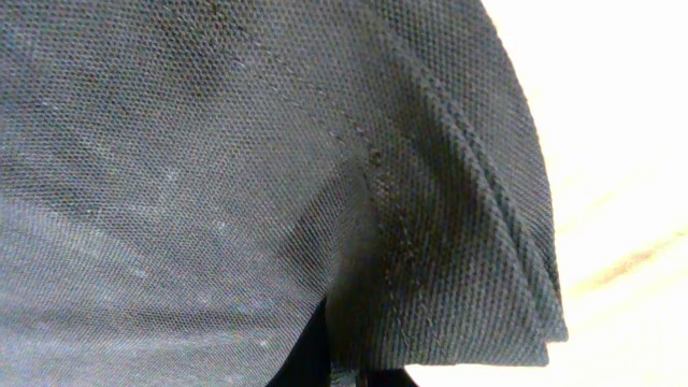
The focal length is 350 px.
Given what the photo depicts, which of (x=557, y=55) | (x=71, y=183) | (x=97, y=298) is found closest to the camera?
(x=557, y=55)

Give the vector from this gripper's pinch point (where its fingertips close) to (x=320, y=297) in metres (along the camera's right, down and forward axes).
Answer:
(-0.005, -0.007, -0.002)

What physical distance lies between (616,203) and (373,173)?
0.178ft

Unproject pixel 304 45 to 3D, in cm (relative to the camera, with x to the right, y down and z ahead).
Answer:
(-0.7, -2.7, 6.4)

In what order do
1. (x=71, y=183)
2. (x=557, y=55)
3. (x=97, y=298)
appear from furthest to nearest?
(x=97, y=298)
(x=71, y=183)
(x=557, y=55)

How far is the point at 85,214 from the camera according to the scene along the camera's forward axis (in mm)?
85

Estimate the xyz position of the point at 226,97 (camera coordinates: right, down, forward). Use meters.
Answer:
(-0.023, -0.019, 0.070)

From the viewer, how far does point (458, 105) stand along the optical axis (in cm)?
6.3

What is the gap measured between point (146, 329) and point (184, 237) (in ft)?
0.14

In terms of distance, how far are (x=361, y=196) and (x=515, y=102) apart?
0.04 meters

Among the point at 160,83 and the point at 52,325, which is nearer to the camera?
the point at 160,83

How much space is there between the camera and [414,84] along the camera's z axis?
6.3 centimetres

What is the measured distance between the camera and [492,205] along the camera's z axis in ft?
0.22

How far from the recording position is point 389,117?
0.07m

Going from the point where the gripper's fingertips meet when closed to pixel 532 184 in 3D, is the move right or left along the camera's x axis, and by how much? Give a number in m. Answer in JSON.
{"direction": "right", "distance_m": 0.038}

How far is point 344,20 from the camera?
6.1 cm

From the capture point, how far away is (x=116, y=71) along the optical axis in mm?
68

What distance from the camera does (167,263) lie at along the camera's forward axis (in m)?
0.09

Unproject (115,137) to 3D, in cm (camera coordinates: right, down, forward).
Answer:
(-4.9, -1.2, 7.5)

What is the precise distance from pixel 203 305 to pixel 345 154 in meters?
0.06

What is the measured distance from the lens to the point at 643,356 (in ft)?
0.34

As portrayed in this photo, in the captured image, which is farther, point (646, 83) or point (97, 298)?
point (97, 298)

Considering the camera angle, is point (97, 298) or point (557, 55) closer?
point (557, 55)

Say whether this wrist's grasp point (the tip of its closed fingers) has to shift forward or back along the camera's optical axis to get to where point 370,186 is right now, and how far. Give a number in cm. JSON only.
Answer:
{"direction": "back", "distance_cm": 2.0}

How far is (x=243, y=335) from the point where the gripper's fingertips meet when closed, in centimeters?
3.3

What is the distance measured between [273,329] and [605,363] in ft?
0.33

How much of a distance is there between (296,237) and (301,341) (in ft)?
0.08
